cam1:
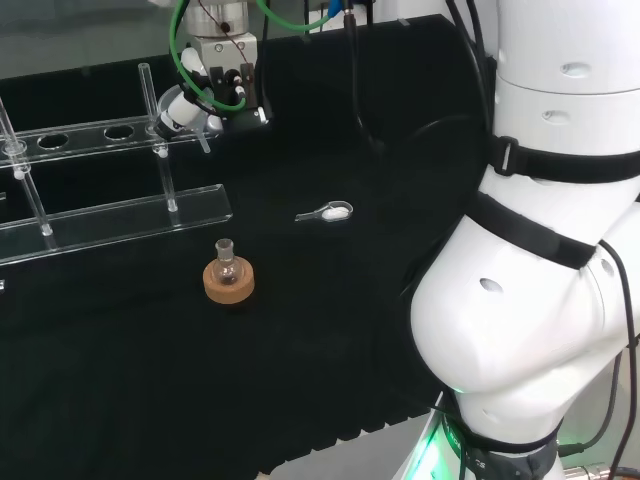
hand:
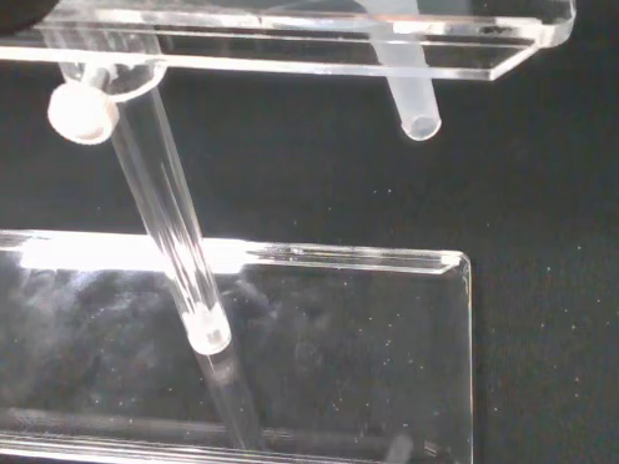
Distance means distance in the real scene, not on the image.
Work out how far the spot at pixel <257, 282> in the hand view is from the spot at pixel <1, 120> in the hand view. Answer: 17.4 cm
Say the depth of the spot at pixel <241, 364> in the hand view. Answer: 29.0 cm
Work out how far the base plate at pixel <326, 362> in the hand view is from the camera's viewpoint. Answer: 28.9 cm
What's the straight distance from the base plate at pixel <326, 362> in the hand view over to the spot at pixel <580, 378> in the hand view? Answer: 9.3 cm
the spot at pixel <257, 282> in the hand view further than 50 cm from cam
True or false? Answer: false
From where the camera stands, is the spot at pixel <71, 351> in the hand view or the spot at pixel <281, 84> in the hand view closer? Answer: the spot at pixel <71, 351> in the hand view
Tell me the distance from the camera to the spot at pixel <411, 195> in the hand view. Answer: 34.1 cm
